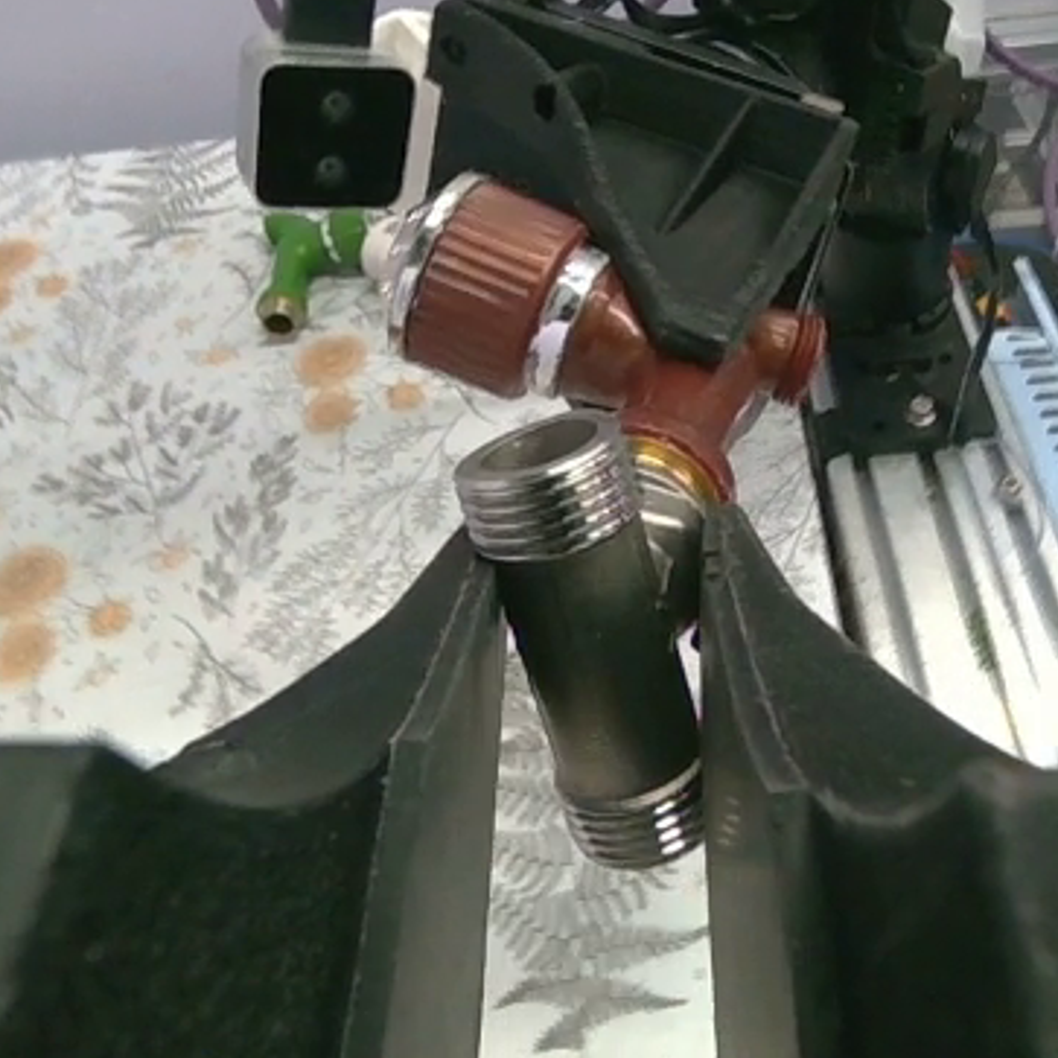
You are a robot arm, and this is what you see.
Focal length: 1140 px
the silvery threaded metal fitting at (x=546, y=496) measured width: 1.6 cm
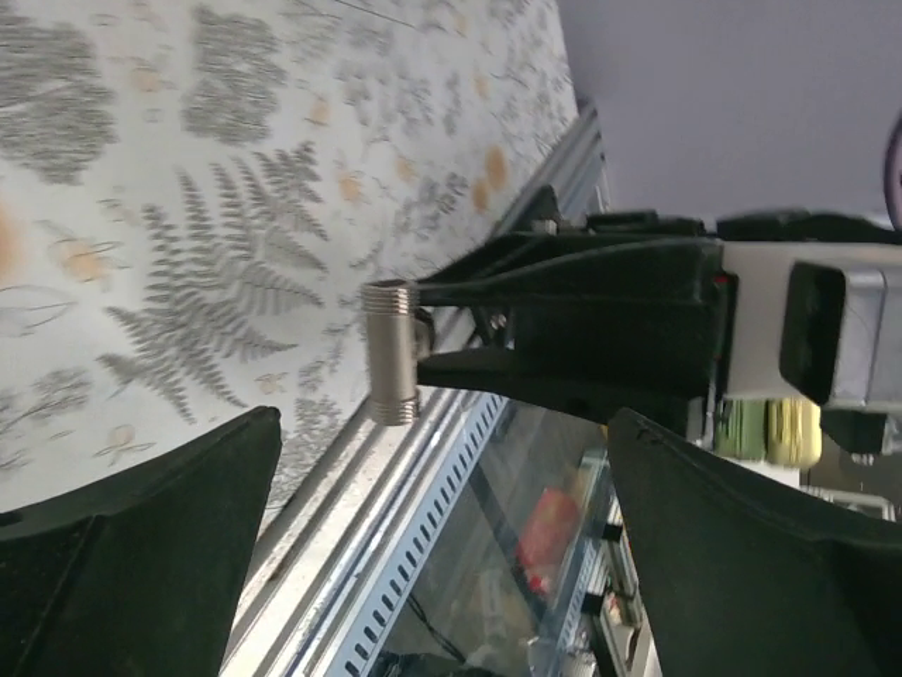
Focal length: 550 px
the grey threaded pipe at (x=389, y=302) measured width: 1.6 cm
